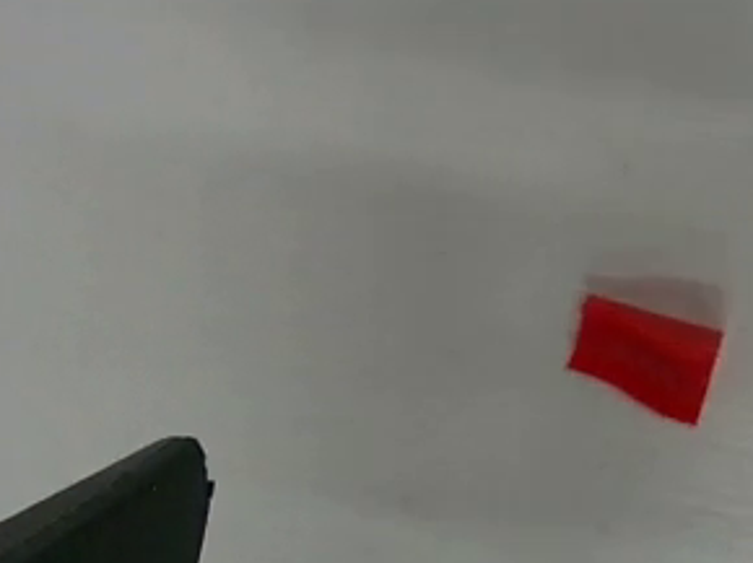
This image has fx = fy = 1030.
<question>Tell me the width of the small red plastic brick near <637, 351> in the real world. Tell me briefly.</question>
<answer>Edge to edge, the small red plastic brick near <637, 351> spans 0.7 in.</answer>
<question>What distance is the small red plastic brick near <637, 351> from the camera at? Tell me briefly.</question>
<answer>The small red plastic brick near <637, 351> lies at roughly 8.8 in from the camera.</answer>
<question>Give an estimate of the overall length of the small red plastic brick near <637, 351>. Tell me briefly.</question>
<answer>Judging from the image, the small red plastic brick near <637, 351> is about 1.2 in long.</answer>
